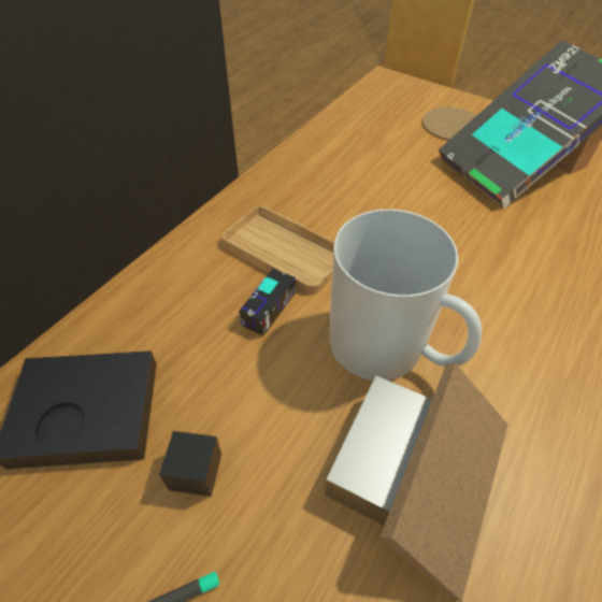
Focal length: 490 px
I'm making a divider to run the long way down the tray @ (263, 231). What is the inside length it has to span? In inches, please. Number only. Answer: 4.9
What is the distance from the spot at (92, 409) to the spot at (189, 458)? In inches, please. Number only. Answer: 3.8
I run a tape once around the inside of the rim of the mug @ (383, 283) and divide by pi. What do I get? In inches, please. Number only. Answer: 3.6
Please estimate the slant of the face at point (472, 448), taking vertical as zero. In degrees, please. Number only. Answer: 48
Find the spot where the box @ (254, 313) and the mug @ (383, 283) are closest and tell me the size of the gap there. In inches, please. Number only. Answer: 2.0
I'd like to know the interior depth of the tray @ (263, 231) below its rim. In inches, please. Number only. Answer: 0.5
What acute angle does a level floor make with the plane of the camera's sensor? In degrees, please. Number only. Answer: 39
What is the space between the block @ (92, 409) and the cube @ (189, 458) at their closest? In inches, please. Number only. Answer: 1.0
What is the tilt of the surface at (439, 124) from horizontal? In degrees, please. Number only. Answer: 0
